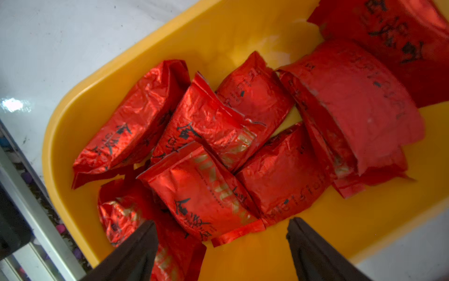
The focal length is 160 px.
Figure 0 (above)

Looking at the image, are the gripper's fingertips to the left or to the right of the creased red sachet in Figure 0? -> right
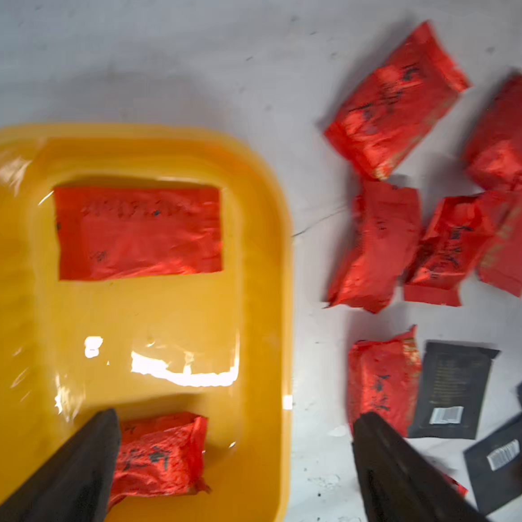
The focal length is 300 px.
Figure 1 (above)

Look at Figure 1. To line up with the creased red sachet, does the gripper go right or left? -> right
